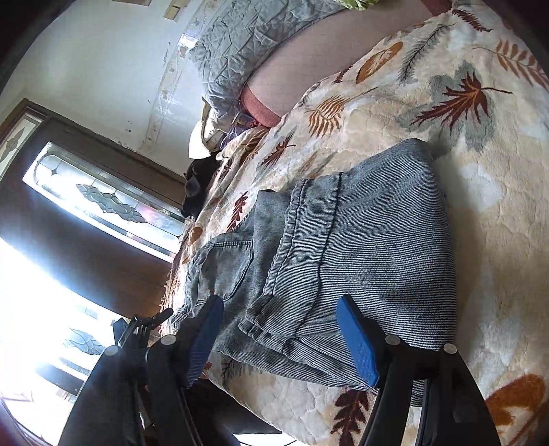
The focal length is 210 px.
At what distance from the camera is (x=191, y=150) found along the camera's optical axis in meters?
0.85

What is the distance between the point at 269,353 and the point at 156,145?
147.3cm

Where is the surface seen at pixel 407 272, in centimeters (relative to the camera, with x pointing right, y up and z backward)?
(7.6, -1.8, -10.7)

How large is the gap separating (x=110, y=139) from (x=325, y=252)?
5.418 feet

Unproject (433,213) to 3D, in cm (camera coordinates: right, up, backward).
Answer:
(9.7, 1.8, -10.5)

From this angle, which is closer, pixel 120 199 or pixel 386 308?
pixel 386 308

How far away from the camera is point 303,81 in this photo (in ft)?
1.55

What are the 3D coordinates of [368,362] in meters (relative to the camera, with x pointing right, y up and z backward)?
(0.035, -0.047, -0.068)

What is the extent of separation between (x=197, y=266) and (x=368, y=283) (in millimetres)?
317

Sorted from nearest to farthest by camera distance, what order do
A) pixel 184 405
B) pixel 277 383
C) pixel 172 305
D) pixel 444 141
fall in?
pixel 184 405
pixel 444 141
pixel 277 383
pixel 172 305

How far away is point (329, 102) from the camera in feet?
1.08

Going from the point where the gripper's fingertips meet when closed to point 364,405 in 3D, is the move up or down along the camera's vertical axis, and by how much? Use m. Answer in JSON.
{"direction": "down", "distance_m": 0.073}

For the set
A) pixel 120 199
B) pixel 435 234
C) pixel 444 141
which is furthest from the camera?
pixel 120 199

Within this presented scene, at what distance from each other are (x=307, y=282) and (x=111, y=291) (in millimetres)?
1202

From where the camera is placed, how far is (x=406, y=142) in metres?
0.14

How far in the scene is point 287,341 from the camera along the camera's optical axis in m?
0.16

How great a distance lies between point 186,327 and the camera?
84mm

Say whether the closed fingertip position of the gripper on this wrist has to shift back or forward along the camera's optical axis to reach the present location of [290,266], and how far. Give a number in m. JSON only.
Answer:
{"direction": "forward", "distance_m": 0.069}

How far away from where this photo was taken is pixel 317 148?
306 mm

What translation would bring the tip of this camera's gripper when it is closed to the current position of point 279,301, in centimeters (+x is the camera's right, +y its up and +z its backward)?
(0.0, -1.9, -6.2)

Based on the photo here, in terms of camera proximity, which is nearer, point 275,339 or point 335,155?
point 275,339

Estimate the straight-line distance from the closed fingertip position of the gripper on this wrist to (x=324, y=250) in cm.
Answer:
6.4

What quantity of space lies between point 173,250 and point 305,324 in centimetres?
125.6

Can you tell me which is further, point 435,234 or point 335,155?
point 335,155

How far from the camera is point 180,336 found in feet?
0.25

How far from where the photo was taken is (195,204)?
0.85 m

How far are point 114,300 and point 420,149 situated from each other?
4.350 ft
